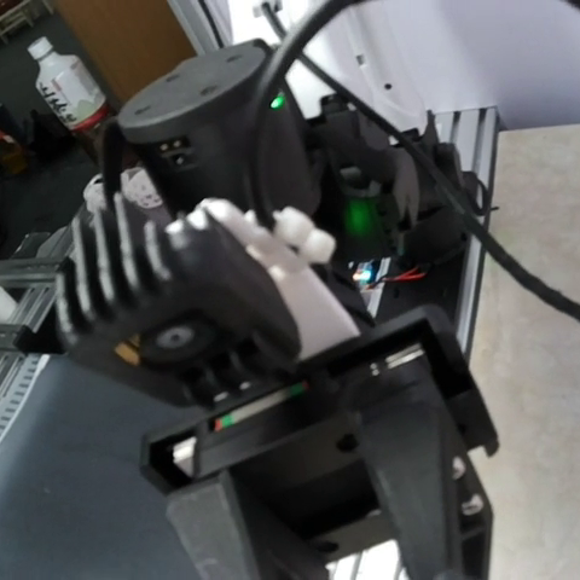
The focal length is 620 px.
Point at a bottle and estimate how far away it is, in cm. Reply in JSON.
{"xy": [65, 85], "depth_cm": 81.5}
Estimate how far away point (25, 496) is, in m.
0.574
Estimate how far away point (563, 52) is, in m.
0.575
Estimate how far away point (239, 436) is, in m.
0.166
